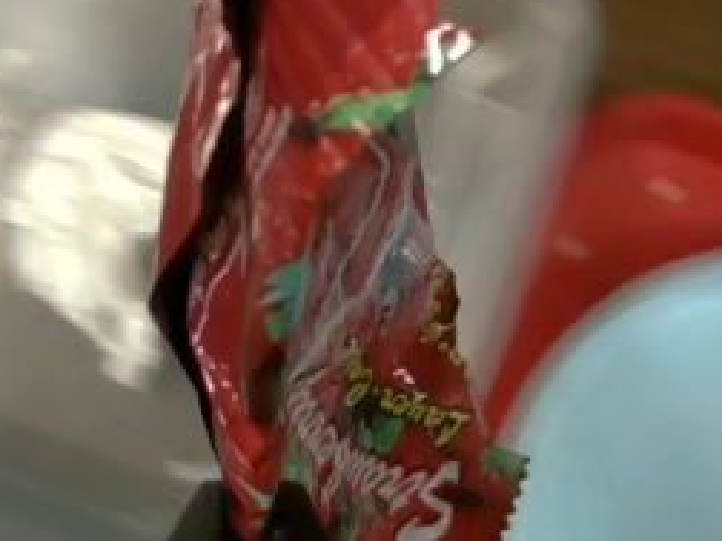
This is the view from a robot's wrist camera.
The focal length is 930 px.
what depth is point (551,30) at 32.2 centimeters
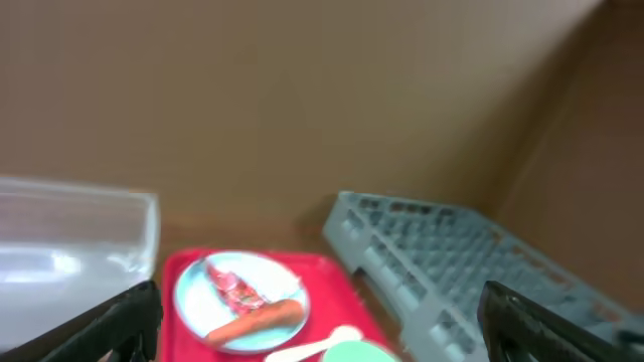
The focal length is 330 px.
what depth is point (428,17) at 63.4 centimeters
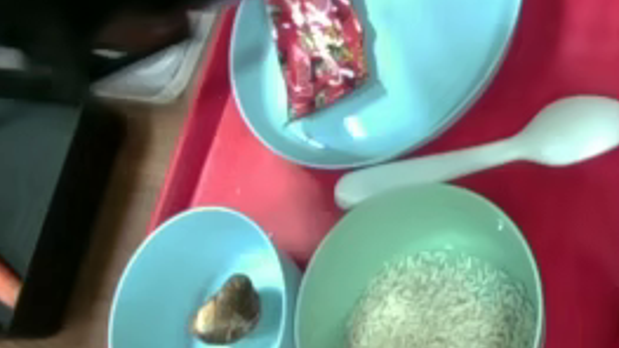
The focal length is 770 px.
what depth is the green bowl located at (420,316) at 35.9 centimeters
